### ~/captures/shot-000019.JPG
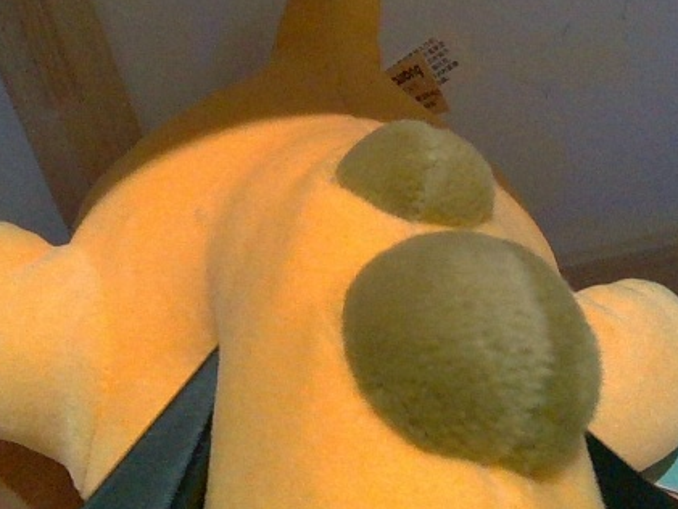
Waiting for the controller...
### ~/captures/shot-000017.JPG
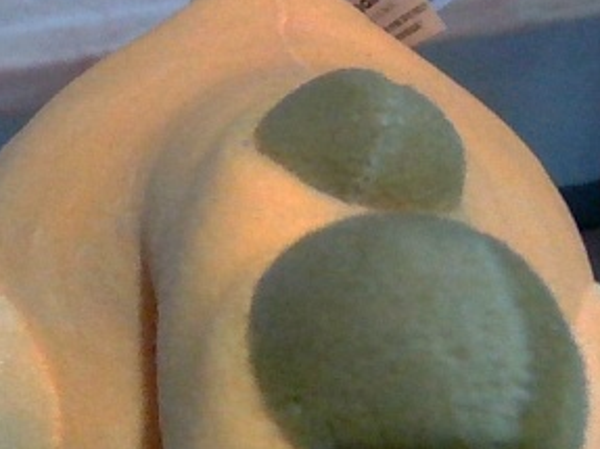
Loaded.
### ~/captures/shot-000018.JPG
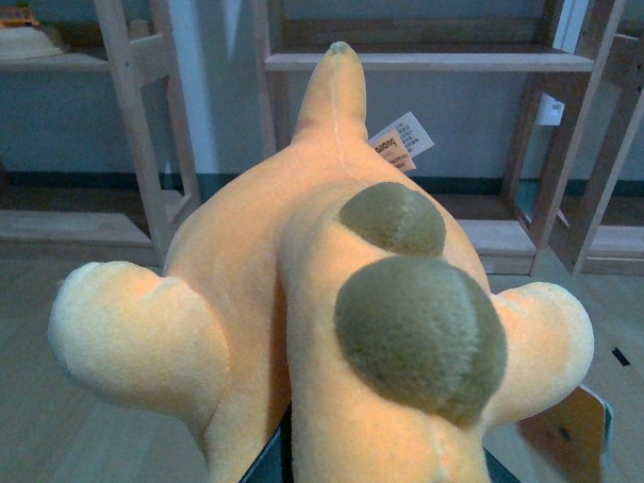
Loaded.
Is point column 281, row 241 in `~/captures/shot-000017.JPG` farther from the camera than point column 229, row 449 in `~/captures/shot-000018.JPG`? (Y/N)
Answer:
N.
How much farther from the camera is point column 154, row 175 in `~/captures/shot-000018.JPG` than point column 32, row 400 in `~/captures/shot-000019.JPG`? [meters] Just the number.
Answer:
0.85
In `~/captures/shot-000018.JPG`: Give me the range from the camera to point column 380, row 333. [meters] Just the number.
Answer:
0.06
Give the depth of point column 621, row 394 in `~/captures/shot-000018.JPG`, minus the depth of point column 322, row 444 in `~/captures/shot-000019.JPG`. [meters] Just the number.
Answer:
0.68
